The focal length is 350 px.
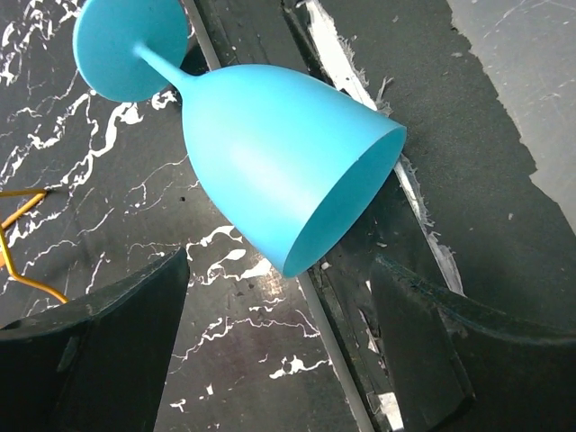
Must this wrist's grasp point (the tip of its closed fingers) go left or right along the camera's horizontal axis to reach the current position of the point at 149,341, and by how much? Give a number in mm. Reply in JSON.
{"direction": "left", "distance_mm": 38}

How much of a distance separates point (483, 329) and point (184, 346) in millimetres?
224

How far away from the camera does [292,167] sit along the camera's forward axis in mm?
131

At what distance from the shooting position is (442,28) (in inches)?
6.80

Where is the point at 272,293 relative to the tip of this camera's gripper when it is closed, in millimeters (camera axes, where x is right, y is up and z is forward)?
(-4, -28, 71)

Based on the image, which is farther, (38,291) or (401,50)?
(38,291)

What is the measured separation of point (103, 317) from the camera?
0.082 metres

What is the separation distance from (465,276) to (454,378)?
4.32 inches

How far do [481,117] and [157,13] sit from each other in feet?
0.617

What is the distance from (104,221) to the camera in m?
0.288

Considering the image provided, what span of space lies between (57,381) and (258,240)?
0.095 m

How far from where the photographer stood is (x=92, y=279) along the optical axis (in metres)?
0.298

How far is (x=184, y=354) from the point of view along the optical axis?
25.4cm

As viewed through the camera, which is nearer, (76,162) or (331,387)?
(331,387)

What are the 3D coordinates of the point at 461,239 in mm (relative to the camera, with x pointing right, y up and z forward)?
(88, -11, 172)

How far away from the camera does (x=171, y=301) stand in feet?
0.417

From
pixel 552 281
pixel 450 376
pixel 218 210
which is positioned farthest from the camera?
pixel 218 210

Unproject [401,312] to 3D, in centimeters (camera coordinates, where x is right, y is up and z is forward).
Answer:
(3.7, -2.9, 10.8)

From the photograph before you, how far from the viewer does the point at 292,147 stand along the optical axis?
5.25 inches

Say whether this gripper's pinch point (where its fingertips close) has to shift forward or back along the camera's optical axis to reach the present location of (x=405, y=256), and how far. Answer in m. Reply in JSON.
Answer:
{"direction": "forward", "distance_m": 0.036}

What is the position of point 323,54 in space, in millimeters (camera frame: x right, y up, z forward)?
(24, 94, 202)

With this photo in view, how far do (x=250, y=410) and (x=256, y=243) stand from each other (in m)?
0.139

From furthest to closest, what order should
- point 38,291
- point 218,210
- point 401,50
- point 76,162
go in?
point 38,291, point 76,162, point 218,210, point 401,50

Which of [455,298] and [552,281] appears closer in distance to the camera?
[455,298]

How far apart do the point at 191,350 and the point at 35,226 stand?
20.8 cm

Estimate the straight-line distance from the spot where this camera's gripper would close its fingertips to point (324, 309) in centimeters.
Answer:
7.4

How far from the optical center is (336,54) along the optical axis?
0.198 meters
